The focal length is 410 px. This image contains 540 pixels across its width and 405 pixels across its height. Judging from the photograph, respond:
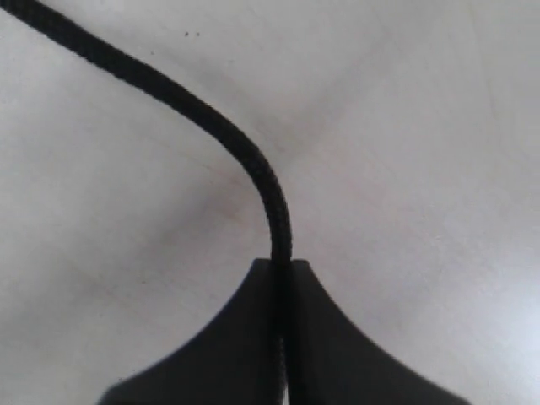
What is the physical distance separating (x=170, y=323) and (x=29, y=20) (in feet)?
0.334

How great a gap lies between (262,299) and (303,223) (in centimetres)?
5.9

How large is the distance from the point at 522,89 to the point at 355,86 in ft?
0.218

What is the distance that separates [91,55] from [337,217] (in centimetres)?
9.4

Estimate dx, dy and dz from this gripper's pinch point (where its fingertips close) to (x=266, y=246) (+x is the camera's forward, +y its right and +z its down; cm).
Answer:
(2.6, -0.3, -1.2)

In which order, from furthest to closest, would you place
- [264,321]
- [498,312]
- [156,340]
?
[498,312]
[156,340]
[264,321]

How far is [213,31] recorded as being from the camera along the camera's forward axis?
0.122 metres

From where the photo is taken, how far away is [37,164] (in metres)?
0.121

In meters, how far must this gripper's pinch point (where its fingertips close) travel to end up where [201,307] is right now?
0.038

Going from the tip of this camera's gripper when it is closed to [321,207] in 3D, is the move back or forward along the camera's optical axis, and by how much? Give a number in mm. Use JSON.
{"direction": "forward", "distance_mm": 27}

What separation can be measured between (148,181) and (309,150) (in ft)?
0.174

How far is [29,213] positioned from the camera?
12.4 centimetres

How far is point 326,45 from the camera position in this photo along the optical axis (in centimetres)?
13.1

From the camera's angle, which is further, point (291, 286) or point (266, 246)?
point (266, 246)

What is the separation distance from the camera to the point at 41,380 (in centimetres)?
14.0

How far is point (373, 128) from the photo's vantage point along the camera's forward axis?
14.4 cm

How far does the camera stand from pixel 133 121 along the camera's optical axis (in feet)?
0.406

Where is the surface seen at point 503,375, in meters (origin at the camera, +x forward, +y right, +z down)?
(0.197, 0.110, 0.089)

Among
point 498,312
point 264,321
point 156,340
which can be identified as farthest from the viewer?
point 498,312

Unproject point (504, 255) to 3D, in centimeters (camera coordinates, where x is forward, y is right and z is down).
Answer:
(17.5, 9.8, 2.9)

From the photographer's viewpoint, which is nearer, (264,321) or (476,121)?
(264,321)

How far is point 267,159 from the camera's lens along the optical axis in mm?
137

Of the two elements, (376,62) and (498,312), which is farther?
(498,312)

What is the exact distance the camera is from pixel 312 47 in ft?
0.428

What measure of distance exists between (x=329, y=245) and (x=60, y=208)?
9.0 centimetres

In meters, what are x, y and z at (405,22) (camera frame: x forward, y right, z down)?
(0.135, 0.044, -0.053)

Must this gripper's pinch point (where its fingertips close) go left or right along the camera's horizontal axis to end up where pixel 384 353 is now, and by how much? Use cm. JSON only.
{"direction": "right", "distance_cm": 1.8}
